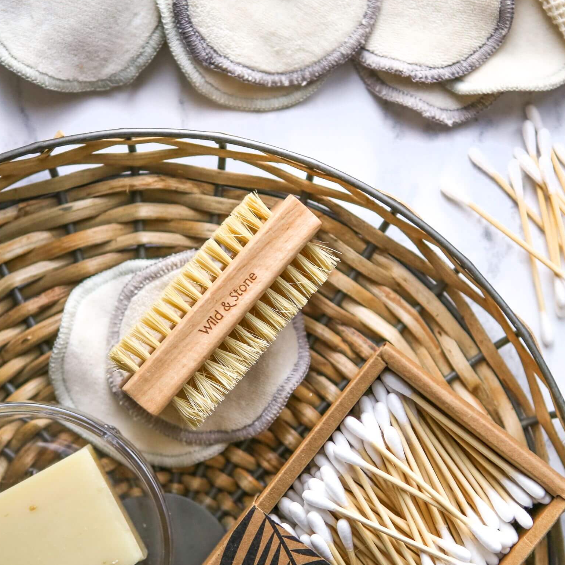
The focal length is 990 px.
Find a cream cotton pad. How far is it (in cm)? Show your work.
Location: (103, 379)
Endpoints: (61, 327), (277, 414)
Apparent size = sqrt((277 - 61)**2 + (414 - 327)**2) = 233 px
True size ~ 8.8 cm
Depth = focal length * true size / apparent size = 990 * 8.8 / 233 = 37.4 cm
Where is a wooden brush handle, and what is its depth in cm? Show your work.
Location: (223, 306)
Endpoints: (138, 403), (306, 207)
Apparent size = sqrt((306 - 138)**2 + (403 - 207)**2) = 258 px
True size ~ 9.0 cm
Depth = focal length * true size / apparent size = 990 * 9.0 / 258 = 34.5 cm
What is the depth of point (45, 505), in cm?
34.9
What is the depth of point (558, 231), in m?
0.430
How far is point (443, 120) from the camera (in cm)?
42.0
